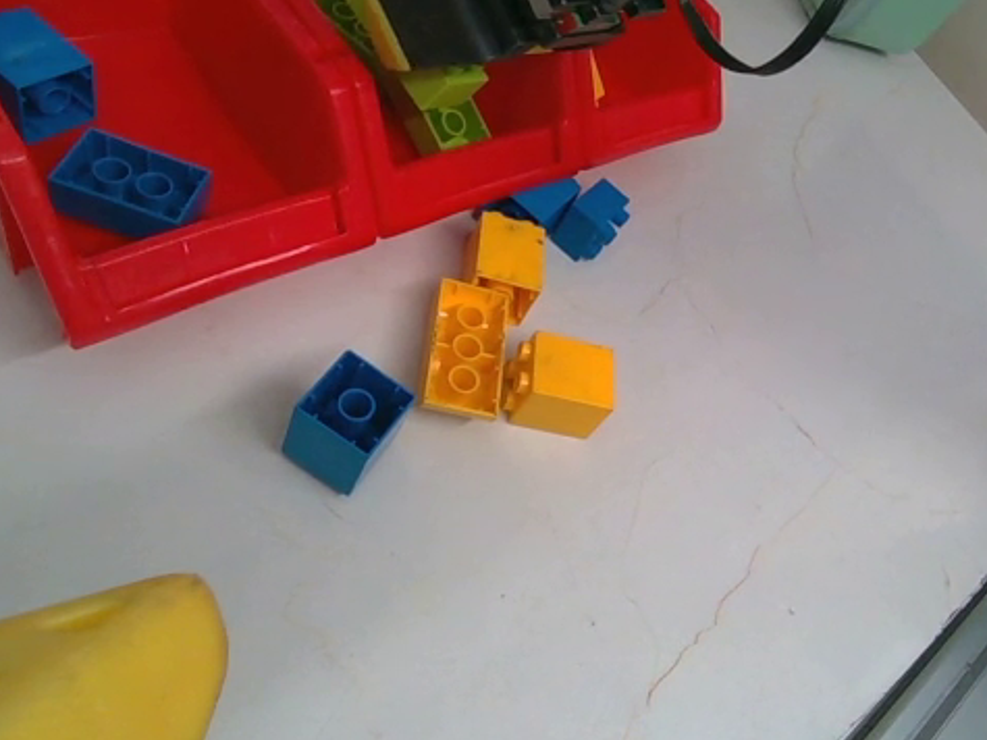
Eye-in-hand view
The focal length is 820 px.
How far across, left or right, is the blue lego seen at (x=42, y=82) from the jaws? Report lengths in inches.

That's 8.9 inches left.

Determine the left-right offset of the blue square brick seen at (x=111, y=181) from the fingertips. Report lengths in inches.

Approximately 7.9 inches left.

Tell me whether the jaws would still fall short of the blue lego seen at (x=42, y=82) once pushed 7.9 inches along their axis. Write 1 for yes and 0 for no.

1

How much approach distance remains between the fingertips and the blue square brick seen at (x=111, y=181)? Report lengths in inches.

9.4 inches forward.

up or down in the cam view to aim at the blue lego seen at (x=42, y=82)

Shift up.

